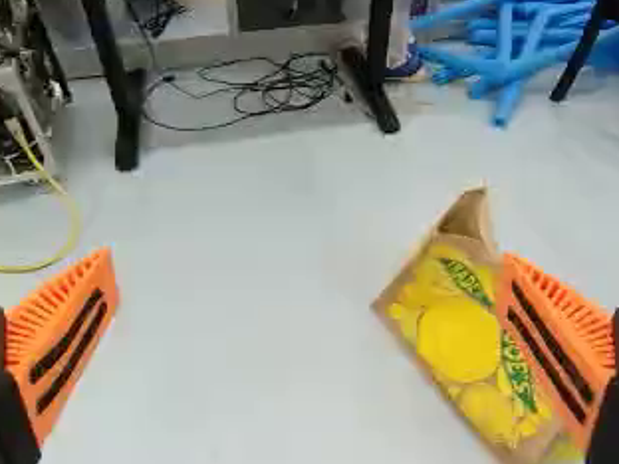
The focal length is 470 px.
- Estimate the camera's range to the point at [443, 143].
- Around 158.1 cm.
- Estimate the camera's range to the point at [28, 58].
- Around 128.8 cm.
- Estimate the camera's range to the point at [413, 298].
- Around 106.0 cm.
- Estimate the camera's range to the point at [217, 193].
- Around 142.3 cm.
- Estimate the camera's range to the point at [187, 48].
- Around 185.1 cm.
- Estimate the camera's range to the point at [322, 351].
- Around 110.1 cm.
